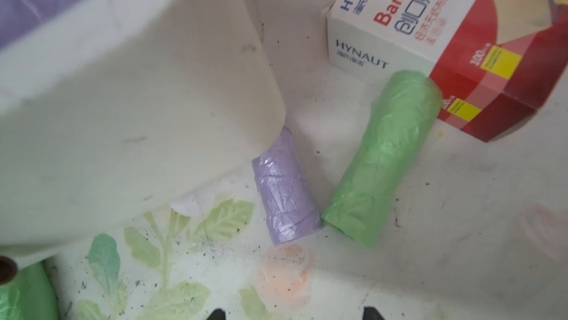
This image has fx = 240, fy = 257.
### If the photo were rotated 180 degrees, which side of the lilac roll at [293, 216] would the green roll at [406, 109] be on, right or left?
left

### Sweeping the gripper from the image's right edge toward its left edge, which object does it meet first, the lilac roll at [293, 216] or the green roll at [406, 109]?
the green roll

### If objects in the photo were listed from top to bottom, which of the green roll at [406, 109] or the lilac roll at [293, 216] would come later?
the lilac roll

### Which side of the bandage box at [488, 25] would you tap to send it toward the middle of the picture, left or right?
right

